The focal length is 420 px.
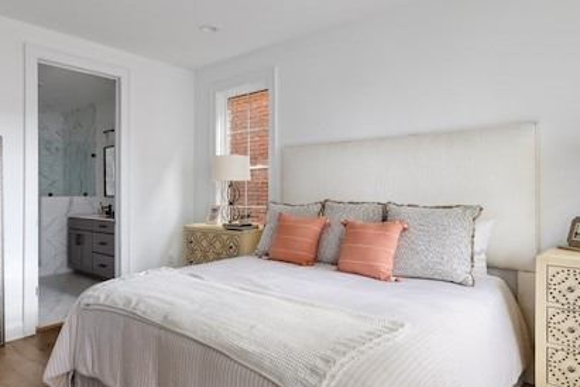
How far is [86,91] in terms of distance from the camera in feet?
17.5

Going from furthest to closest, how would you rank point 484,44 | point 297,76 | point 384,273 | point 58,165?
point 58,165
point 297,76
point 484,44
point 384,273

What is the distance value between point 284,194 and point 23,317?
2.43m

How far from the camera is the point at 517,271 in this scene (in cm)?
271

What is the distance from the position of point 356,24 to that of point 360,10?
17 centimetres

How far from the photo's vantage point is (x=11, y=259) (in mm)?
3128

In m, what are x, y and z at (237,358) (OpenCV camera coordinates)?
(-0.17, 0.54, 1.33)

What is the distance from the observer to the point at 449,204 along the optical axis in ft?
9.51

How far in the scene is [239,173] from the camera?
150 inches

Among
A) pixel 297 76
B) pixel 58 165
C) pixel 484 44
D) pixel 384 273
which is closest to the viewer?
pixel 384 273

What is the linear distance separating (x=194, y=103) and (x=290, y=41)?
139 centimetres

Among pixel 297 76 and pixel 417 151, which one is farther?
pixel 297 76

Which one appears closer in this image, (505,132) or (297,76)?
(505,132)

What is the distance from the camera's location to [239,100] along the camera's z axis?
4394 mm

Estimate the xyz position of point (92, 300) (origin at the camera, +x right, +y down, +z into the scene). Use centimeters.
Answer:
(-99, 53, 197)

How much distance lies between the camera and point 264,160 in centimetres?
413

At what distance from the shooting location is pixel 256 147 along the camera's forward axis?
13.8ft

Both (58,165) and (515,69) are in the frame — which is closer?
(515,69)

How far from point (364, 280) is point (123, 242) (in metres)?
2.56

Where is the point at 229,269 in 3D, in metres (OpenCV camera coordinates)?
(-0.40, 0.49, 2.65)

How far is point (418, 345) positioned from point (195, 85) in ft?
13.0

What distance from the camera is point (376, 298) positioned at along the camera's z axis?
77.6 inches

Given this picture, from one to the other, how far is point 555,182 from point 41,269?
19.5ft
